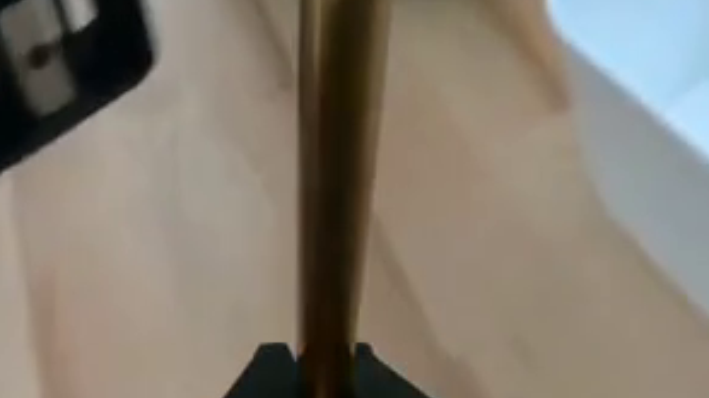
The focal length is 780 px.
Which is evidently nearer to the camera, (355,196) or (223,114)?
(355,196)

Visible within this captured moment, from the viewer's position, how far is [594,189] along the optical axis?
0.25 m

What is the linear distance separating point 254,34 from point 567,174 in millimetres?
153

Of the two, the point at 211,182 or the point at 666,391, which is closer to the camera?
the point at 666,391

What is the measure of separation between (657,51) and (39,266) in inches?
9.30

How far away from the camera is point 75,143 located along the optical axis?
1.121 feet

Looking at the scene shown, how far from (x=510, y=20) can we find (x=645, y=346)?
13.7 cm

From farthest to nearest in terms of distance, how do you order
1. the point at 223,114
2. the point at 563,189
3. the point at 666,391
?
the point at 223,114
the point at 563,189
the point at 666,391

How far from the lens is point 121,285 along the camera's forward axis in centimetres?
29.0

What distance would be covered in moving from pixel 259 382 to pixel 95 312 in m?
0.22

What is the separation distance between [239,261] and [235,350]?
0.04m

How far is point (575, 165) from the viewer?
267mm

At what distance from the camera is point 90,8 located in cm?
16.5

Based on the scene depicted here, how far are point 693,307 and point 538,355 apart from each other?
44 millimetres

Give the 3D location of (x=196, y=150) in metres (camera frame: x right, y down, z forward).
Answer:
(-0.065, -0.020, 0.318)

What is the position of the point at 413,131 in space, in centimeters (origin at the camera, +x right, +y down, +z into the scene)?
(2.0, -2.4, 29.3)

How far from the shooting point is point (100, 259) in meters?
0.30

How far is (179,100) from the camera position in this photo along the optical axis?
0.34 metres

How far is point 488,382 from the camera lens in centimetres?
23.4

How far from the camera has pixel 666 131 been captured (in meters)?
0.17

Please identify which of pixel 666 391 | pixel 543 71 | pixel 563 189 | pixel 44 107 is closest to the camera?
pixel 44 107

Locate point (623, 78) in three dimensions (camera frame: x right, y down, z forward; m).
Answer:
(0.057, -0.026, 0.180)
